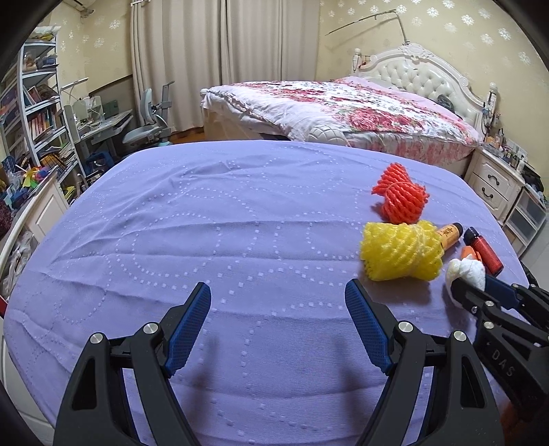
[request] How far away from the viewer does the purple cloth at (206, 223) sit, in cm? Use a full sentence.
[reply] The purple cloth at (206, 223) lies at roughly 20.8 centimetres from the camera.
[request] How far away from the viewer does the spot at pixel (186, 128) sit, in cm? Use a full sentence.
[reply] The spot at pixel (186, 128) lies at roughly 232.3 centimetres from the camera.
[request] How far away from the viewer does the spot at pixel (246, 282) sit, in cm? Use a full sentence.
[reply] The spot at pixel (246, 282) lies at roughly 15.9 centimetres from the camera.
